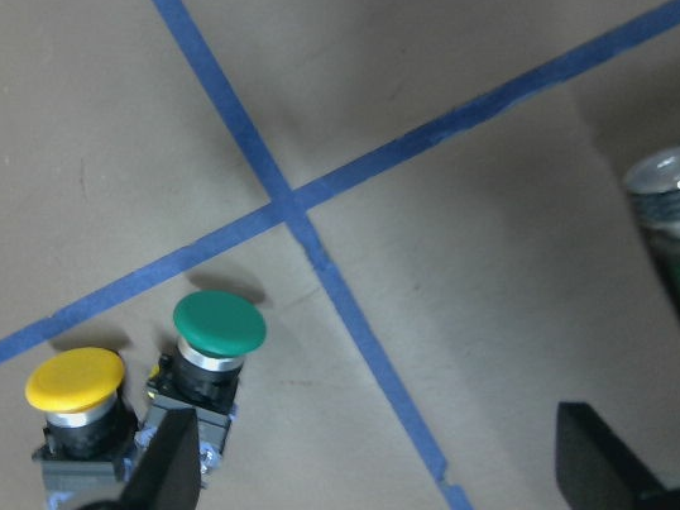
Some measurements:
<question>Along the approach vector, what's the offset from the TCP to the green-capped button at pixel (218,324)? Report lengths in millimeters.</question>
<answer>75 mm ahead.</answer>
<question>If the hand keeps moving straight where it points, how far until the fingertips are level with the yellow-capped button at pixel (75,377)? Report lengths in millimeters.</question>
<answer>About 81 mm.</answer>
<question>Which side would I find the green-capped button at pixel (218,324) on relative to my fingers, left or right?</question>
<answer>Looks like left.</answer>
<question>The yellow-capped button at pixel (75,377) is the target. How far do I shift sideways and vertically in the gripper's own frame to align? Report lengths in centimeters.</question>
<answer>You'd move 12 cm left and 2 cm down.</answer>
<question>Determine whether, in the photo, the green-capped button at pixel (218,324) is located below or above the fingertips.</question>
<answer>In the photo, the green-capped button at pixel (218,324) is above the fingertips.</answer>
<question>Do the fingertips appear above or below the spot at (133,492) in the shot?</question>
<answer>In the shot, the fingertips are above the spot at (133,492).</answer>
